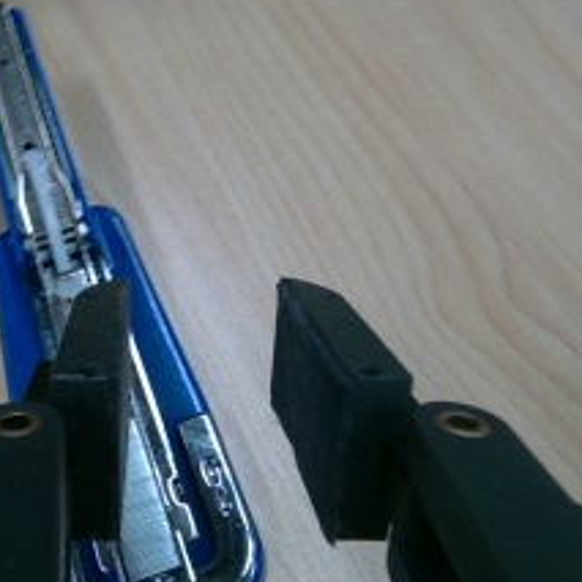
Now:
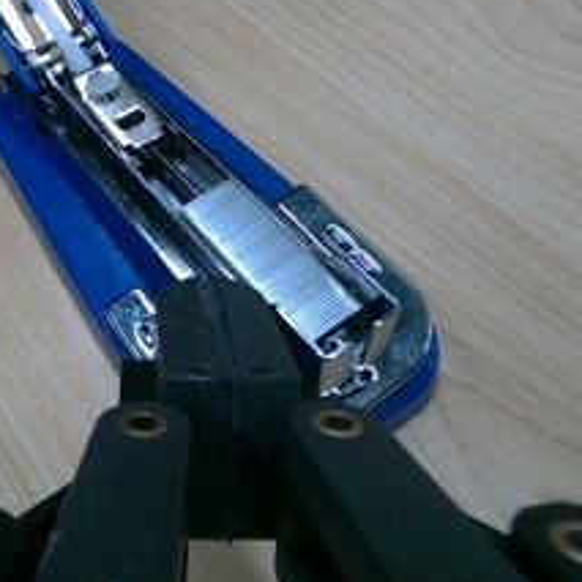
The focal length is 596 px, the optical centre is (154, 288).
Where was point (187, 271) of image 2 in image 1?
hidden
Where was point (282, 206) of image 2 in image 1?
[181, 427]
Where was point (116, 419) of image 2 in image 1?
on the gripper
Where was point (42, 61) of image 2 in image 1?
[34, 246]
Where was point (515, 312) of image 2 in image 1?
[339, 558]
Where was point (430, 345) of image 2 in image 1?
[250, 579]
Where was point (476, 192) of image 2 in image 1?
hidden
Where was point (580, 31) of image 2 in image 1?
[499, 311]
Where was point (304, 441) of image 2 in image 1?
on the gripper
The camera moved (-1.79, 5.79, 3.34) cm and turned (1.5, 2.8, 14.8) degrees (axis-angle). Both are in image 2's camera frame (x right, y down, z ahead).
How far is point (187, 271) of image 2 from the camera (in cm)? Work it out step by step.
Match in image 1: hidden, so can't triangulate
Depth ≈ 11.8 cm
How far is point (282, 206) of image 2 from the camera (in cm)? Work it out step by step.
Match in image 1: (181, 427)
Lens distortion: small
Without the rotation = (181, 427) rotated by (-1.5, -2.8, -14.8) degrees = (189, 435)
Parallax in y = 435 - 206 = 229 px
Pixels from centre = 435 - 288 = 147 px
Depth = (focal length * move down - pixels from centre * move ahead) / parallax = (596 * 5.79 - 147 * 3.34) / 229 = (3450.84 - 490.98) / 229 = 2959.86 / 229 = 12.9 cm
